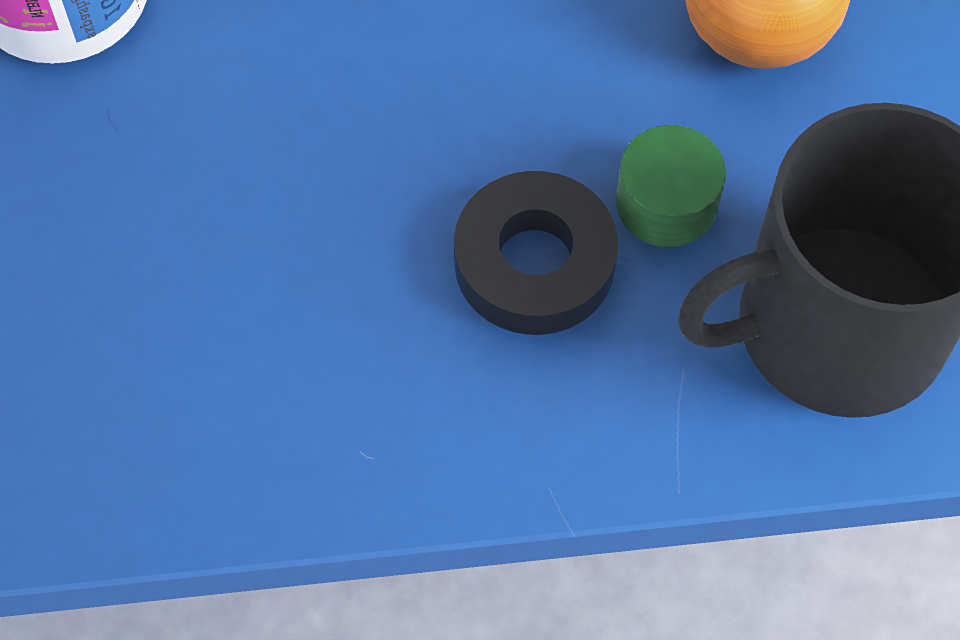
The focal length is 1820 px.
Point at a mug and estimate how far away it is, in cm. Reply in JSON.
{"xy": [865, 241], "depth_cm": 80.0}
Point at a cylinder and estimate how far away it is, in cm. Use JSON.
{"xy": [670, 185], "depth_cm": 78.3}
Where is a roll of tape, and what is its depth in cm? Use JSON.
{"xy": [552, 215], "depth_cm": 79.1}
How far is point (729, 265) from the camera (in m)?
0.70
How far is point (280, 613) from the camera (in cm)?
169.9
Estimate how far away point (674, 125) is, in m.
0.80
